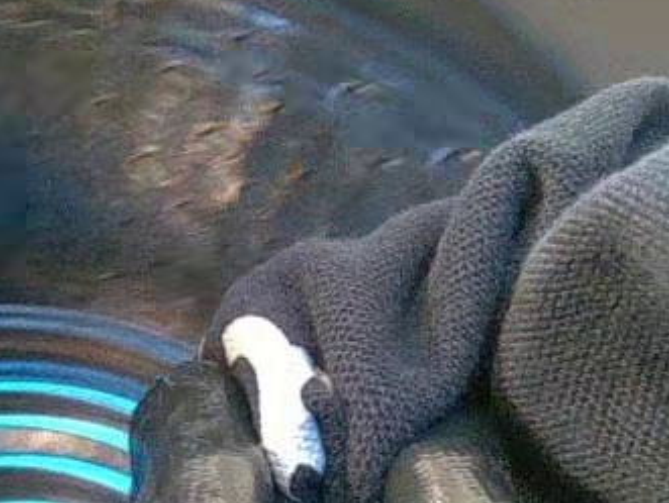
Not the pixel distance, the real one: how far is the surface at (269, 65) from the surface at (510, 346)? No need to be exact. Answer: They're about 0.35 m apart.
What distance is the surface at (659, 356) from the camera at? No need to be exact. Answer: Maybe 0.07 m.
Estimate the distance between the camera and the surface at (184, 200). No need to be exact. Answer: The camera is 0.48 m from the surface at (184, 200).
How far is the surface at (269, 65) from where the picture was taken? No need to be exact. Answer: Approximately 0.41 m.
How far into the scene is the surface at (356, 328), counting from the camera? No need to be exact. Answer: Somewhere near 0.08 m.
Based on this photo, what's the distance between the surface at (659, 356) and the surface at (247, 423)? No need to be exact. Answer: Roughly 0.04 m in a straight line.
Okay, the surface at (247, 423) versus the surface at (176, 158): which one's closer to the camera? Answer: The closer one is the surface at (247, 423).
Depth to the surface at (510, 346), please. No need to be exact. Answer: Around 0.08 m.
